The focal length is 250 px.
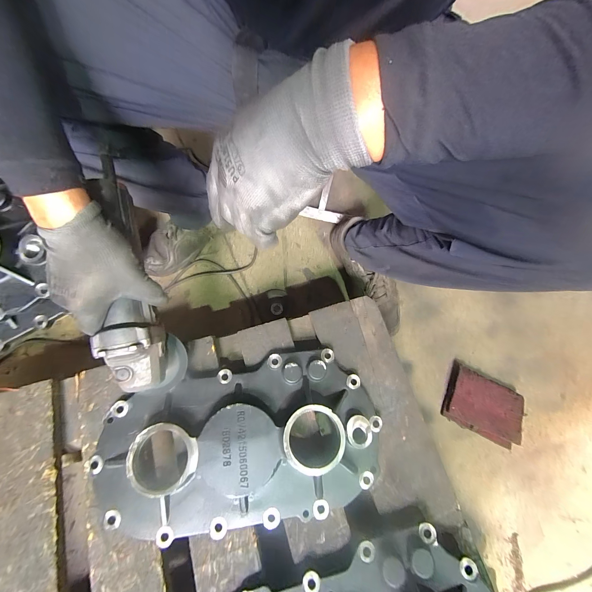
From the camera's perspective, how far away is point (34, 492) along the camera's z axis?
0.347 metres

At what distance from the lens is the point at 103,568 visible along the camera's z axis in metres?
0.326

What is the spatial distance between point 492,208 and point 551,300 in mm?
602

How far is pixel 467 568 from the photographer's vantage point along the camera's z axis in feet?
1.072

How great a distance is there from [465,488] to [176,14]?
2.770 ft

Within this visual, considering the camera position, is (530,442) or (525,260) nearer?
(525,260)

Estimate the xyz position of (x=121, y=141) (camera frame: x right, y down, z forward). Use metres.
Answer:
(-0.259, -0.229, 0.377)

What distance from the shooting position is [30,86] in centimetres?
21.8

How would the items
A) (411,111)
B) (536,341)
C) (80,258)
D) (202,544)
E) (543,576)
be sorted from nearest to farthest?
(411,111)
(80,258)
(202,544)
(543,576)
(536,341)

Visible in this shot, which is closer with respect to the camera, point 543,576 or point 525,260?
point 525,260

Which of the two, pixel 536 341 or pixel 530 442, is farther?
pixel 536 341

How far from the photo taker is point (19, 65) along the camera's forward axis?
211mm

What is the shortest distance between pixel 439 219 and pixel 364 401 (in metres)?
0.283

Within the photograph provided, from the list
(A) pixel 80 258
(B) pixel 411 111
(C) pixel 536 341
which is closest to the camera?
(B) pixel 411 111

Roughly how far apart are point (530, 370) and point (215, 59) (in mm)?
798

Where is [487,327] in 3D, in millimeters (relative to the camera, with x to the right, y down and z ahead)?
(450, 73, 598)

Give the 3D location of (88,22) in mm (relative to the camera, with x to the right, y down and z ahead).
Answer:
(-214, -282, 262)

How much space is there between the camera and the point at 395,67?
131 millimetres

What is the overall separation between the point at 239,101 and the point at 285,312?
1.272ft

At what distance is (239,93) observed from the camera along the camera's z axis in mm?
317

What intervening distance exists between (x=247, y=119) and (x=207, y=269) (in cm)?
47.8

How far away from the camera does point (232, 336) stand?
452 millimetres

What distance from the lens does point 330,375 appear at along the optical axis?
0.405m
